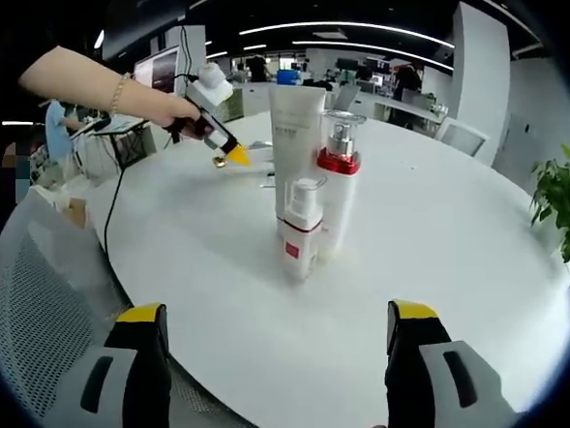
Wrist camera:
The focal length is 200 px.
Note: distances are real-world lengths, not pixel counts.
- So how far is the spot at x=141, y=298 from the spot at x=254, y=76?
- 529.5 cm
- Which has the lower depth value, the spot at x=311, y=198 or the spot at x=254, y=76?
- the spot at x=311, y=198
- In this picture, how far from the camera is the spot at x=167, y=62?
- 51.6 cm
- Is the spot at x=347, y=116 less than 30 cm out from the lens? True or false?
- true
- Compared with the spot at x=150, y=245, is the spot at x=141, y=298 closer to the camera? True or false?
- true
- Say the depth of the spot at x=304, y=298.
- 20.6 cm
